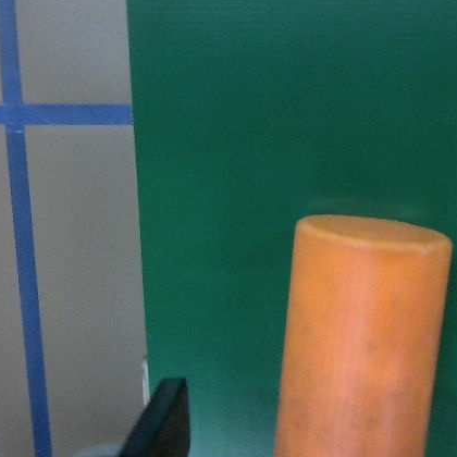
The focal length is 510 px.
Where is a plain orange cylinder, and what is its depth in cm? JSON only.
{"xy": [368, 283], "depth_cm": 13.5}
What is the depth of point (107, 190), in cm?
24.9
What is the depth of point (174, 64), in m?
0.17
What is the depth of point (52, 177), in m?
0.25
